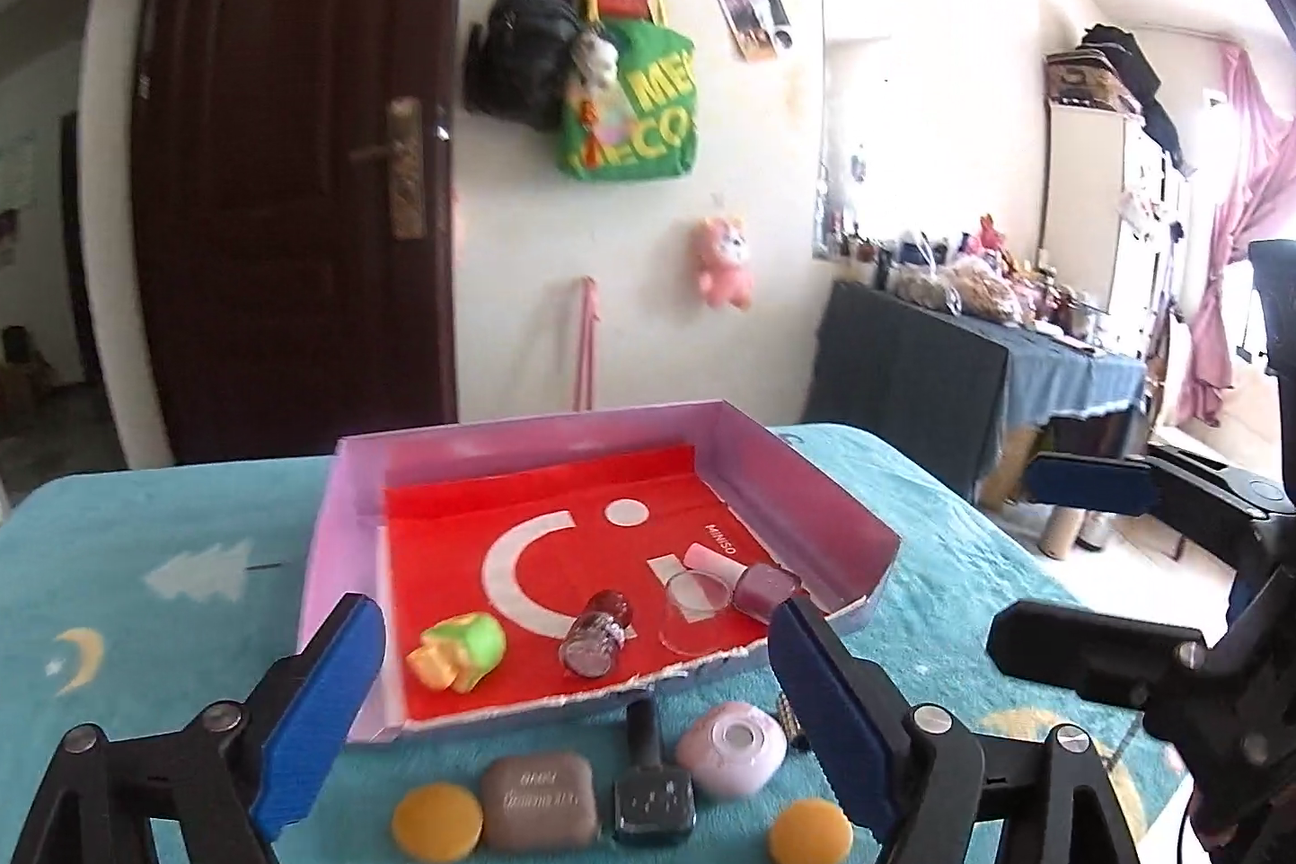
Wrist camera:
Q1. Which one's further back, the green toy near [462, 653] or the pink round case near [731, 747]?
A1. The green toy.

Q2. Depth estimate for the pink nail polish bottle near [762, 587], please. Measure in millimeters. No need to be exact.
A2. About 312 millimetres.

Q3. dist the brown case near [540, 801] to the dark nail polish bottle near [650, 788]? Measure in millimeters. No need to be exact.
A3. About 46 millimetres.

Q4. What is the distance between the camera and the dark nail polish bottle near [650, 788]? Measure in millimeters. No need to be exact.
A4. About 198 millimetres.

